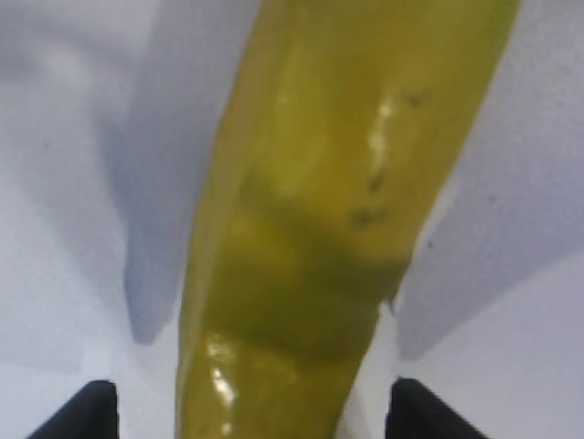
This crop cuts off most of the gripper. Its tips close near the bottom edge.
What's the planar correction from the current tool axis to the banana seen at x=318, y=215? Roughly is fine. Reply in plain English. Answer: Jog 8 millimeters right and 53 millimeters up.
